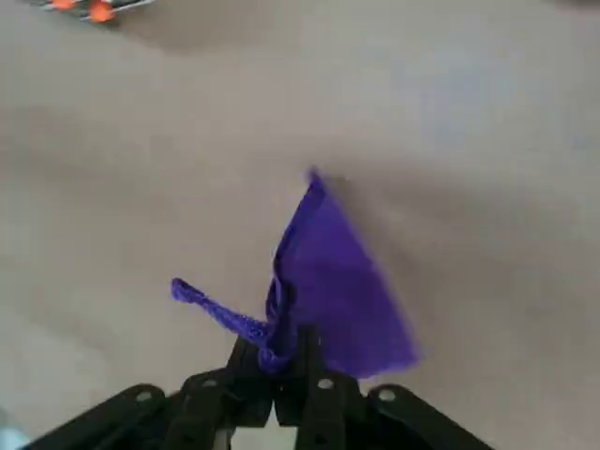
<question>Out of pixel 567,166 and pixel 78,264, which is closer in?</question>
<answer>pixel 567,166</answer>
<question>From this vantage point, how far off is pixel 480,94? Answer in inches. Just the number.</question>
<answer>14.2</answer>
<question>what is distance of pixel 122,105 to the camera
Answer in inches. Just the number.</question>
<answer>18.8</answer>
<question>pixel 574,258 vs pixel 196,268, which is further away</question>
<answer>pixel 196,268</answer>
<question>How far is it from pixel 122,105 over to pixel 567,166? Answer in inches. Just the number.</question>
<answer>20.7</answer>
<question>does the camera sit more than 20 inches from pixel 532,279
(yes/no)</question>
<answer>No</answer>
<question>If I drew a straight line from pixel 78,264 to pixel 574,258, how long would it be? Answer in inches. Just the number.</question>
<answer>26.9</answer>
